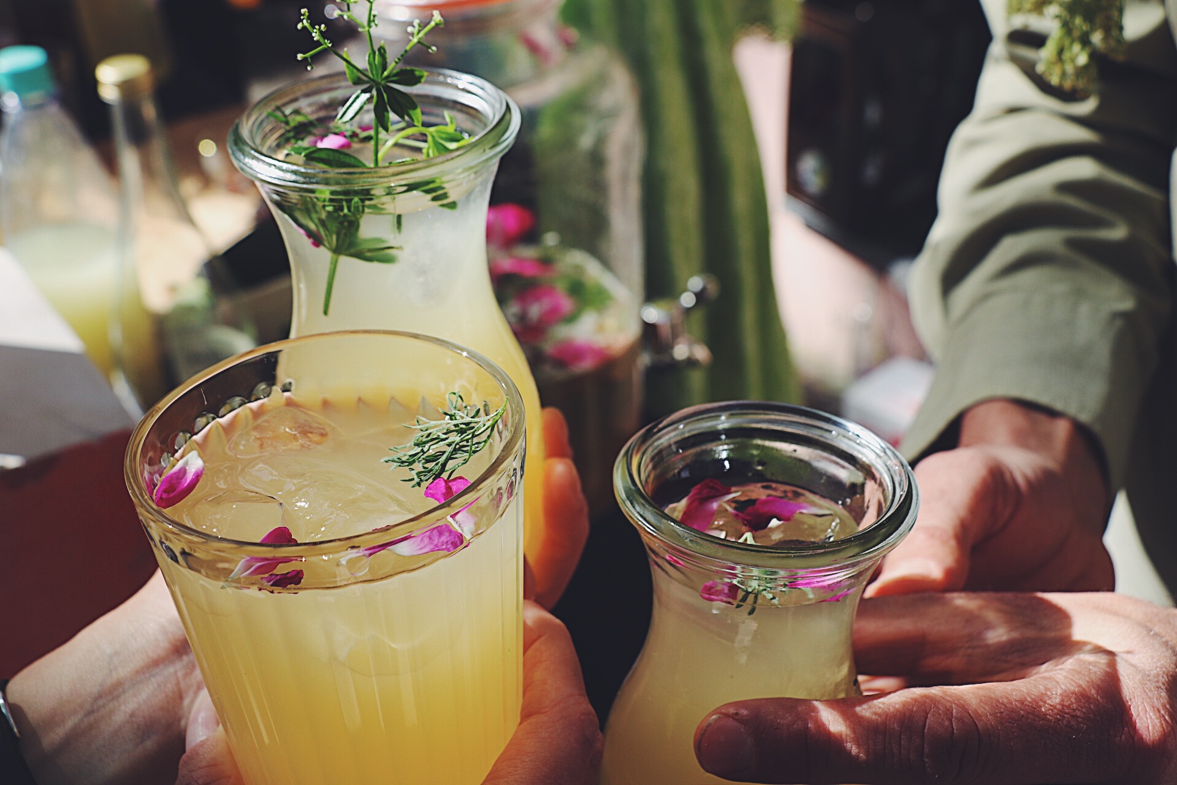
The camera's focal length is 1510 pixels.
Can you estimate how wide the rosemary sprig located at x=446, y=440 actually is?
1.6 cm
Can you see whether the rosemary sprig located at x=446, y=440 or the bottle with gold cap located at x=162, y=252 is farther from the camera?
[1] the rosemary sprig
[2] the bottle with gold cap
[2] the bottle with gold cap
